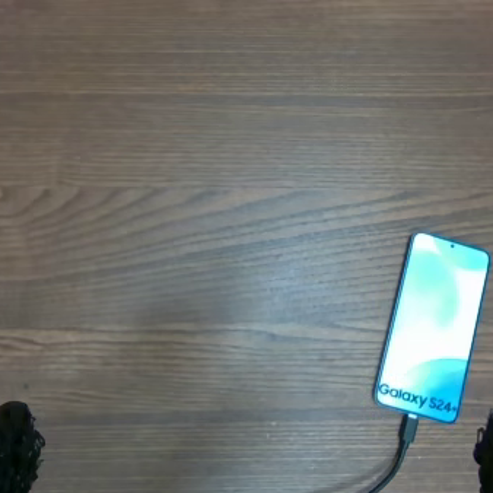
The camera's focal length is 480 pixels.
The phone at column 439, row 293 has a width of 76 mm.
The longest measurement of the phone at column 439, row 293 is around 156 mm.
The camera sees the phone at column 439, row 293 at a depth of 422 mm.
